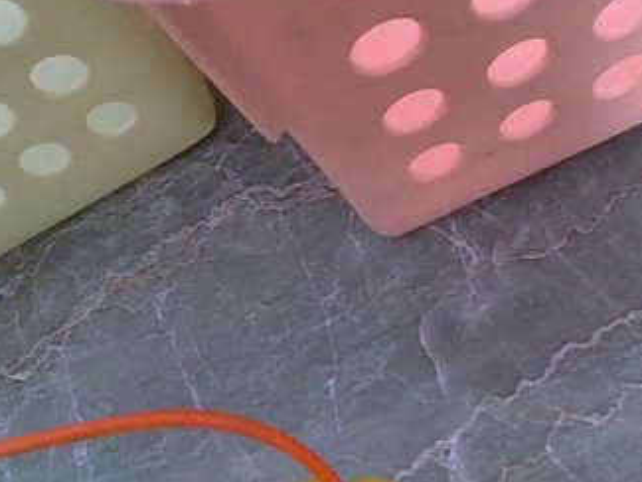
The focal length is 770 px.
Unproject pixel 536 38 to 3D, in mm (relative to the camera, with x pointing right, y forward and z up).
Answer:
(26, 93, 25)

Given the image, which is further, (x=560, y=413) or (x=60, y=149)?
(x=60, y=149)

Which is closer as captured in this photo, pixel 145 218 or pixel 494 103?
pixel 494 103

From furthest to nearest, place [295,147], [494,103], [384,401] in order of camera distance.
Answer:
[295,147]
[384,401]
[494,103]

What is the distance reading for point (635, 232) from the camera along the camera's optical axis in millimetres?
124

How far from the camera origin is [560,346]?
0.121 m

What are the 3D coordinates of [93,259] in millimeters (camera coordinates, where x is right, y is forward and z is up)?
(-46, 158, -4)

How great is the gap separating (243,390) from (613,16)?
0.085 metres

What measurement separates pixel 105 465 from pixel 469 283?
0.072 metres

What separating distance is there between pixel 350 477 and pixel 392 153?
0.175ft

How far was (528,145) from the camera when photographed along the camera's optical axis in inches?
4.65

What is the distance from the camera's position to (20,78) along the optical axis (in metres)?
0.121

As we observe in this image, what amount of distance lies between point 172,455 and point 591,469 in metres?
0.070

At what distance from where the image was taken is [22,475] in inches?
5.71

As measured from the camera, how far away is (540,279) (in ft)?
0.413

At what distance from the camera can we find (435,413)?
4.87 inches

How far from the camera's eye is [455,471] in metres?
0.119

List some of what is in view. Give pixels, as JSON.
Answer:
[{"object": "orange wire", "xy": [64, 439]}]
